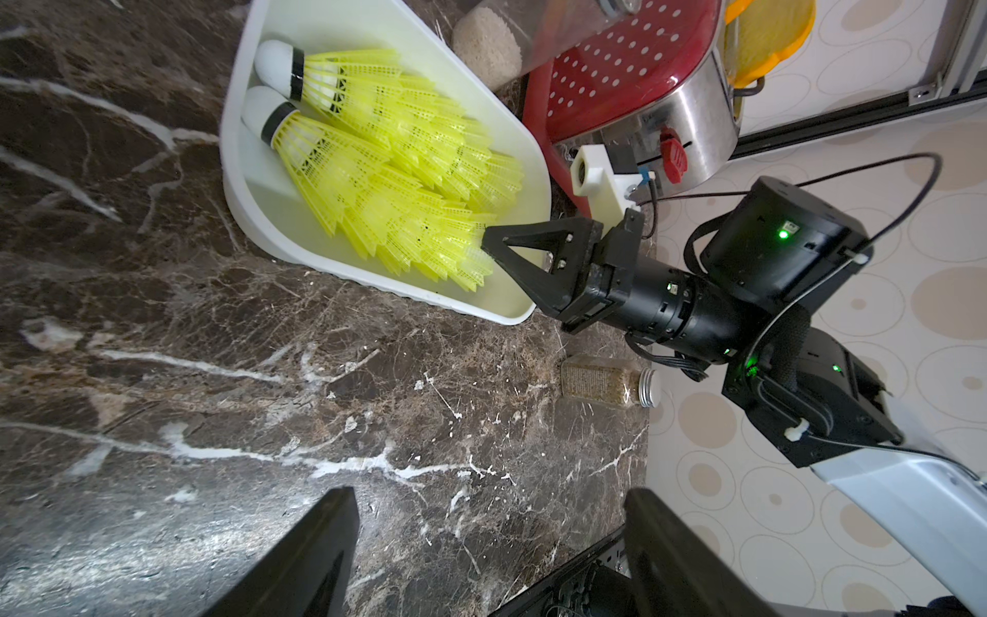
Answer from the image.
> How far ahead of the fingertips is the storage box at pixel [256, 209], measured along the gripper's pointing direction? Use a full sentence.
Ignoring sideways offset, the storage box at pixel [256, 209] is ahead of the fingertips along the approach axis by 92 mm.
> Could you tell me the side and height adjustment to line the gripper up with the storage box at pixel [256, 209]? Use a full sentence.
For a straight-on approach to the storage box at pixel [256, 209], shift the end effector 103 mm left and 56 mm up.
